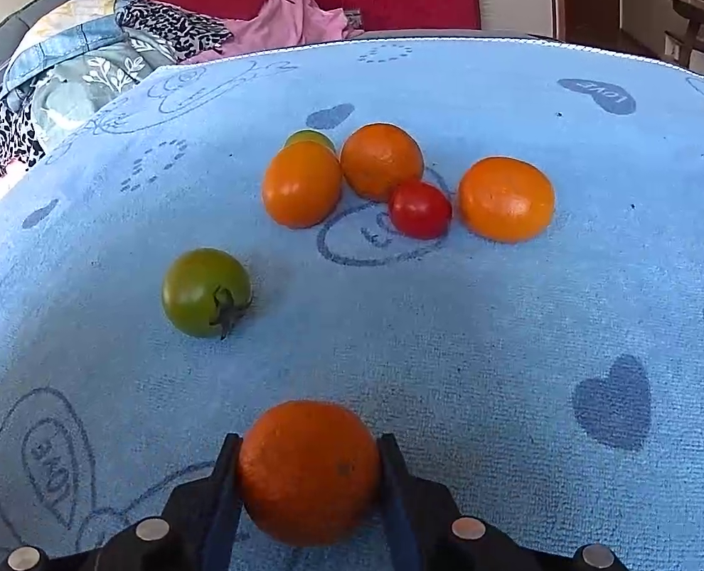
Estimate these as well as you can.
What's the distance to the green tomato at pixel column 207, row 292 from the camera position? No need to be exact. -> About 0.15 m
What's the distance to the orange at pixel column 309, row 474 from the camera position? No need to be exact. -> About 0.09 m
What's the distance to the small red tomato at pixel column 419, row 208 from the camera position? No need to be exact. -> About 0.18 m
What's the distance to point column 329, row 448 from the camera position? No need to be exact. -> About 0.10 m
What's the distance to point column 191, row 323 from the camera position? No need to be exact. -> About 0.15 m
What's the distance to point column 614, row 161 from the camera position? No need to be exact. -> About 0.21 m
